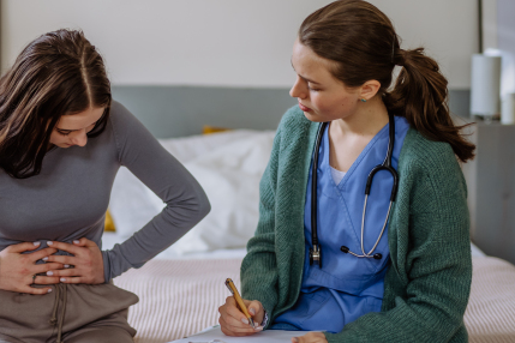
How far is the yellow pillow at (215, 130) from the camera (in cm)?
292.4
